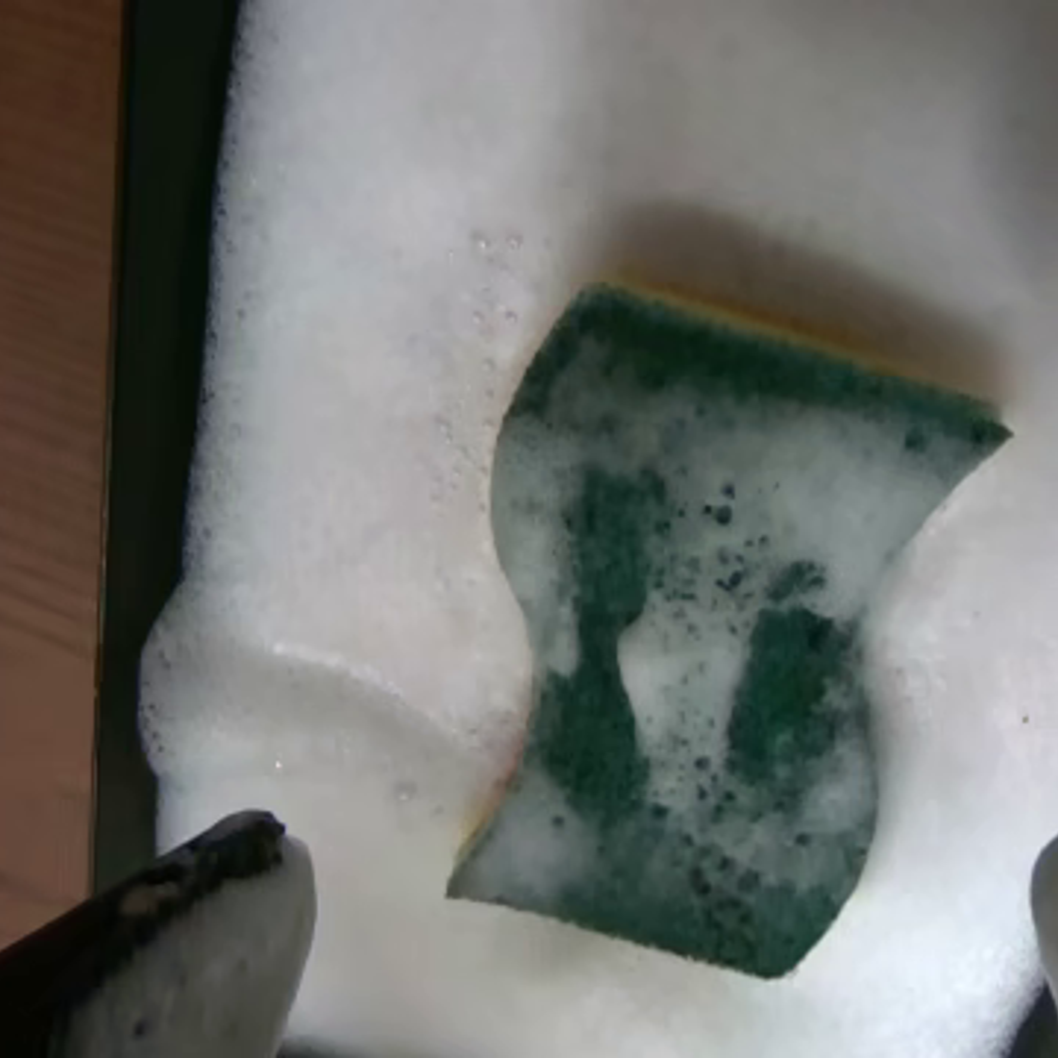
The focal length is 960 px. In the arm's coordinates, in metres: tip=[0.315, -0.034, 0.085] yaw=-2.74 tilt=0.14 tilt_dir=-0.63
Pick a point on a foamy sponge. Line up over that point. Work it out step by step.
Foamy sponge: at (727, 468)
Going straight down, the gripper lands at: (693, 624)
Offset right in the picture: about 0.004 m
Offset up in the picture: about 0.025 m
Picture right, in the arm's axes = (cos(yaw), sin(yaw)) = (cos(-2.74), sin(-2.74)) = (-0.920, -0.391)
Picture up, in the arm's axes = (-sin(yaw), cos(yaw)) = (0.391, -0.920)
Move = offset right * picture right + offset up * picture up = 0.004 * (-0.920, -0.391) + 0.025 * (0.391, -0.920) = (0.006, -0.025) m
New position = tip + move = (0.315, -0.034) + (0.006, -0.025) = (0.321, -0.059) m
Length of the move = sqrt(0.006^2 + (-0.025)^2) = 0.026 m
Lined up before moving (within 0.02 m)? 0.026 >= 0.02, so no
